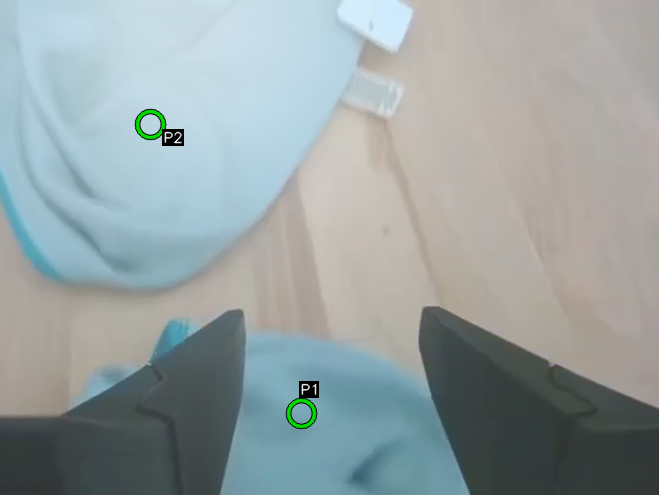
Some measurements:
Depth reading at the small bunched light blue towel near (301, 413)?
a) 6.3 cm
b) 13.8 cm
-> b
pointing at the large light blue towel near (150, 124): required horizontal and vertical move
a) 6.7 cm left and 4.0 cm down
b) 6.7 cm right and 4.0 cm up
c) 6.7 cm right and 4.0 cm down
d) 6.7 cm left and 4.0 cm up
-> d
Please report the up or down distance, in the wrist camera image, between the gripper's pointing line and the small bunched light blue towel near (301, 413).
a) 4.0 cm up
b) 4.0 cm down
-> b
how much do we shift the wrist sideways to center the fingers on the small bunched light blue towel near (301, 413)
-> 0.7 cm left
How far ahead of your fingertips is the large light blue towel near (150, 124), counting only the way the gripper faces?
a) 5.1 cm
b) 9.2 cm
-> b
